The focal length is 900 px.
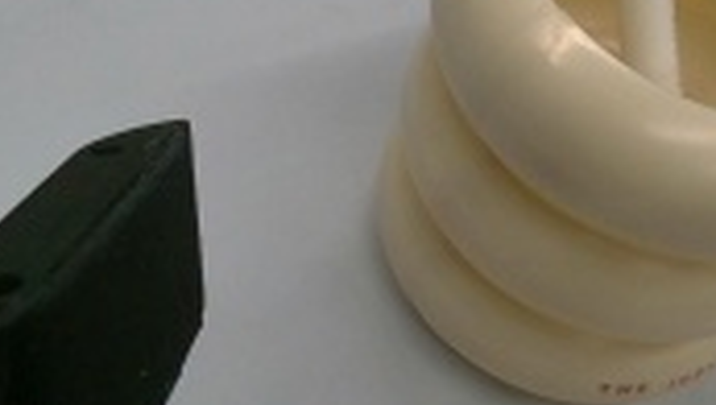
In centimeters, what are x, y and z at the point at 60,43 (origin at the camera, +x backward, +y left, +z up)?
(-26.0, 8.2, 4.5)

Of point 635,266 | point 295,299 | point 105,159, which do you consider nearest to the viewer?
point 105,159

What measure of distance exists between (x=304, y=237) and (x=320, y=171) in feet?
0.072

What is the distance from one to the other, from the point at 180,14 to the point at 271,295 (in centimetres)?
9.8

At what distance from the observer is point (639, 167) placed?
14.7 centimetres

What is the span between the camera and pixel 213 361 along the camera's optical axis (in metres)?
0.212

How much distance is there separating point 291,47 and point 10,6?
8.0 centimetres

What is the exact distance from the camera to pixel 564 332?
189mm

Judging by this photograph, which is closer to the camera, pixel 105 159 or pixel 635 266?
pixel 105 159

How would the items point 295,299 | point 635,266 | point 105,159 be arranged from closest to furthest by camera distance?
point 105,159
point 635,266
point 295,299

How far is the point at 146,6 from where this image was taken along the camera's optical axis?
27.3 centimetres

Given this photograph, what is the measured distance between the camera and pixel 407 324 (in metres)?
0.224

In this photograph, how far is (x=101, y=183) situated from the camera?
0.291 feet

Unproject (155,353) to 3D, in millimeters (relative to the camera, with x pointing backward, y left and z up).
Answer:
(-92, 20, -15)

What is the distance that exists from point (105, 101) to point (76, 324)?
18.4 cm

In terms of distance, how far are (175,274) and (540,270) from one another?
0.095 metres

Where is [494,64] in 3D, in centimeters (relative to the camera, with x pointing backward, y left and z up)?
(-15.7, -2.4, 2.5)

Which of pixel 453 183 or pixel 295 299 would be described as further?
pixel 295 299

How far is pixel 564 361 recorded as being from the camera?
0.639 ft

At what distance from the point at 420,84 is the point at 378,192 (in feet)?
0.190

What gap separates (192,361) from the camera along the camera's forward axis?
0.211 meters

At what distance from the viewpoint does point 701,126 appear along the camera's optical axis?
0.472ft

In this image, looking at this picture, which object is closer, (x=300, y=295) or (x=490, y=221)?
(x=490, y=221)
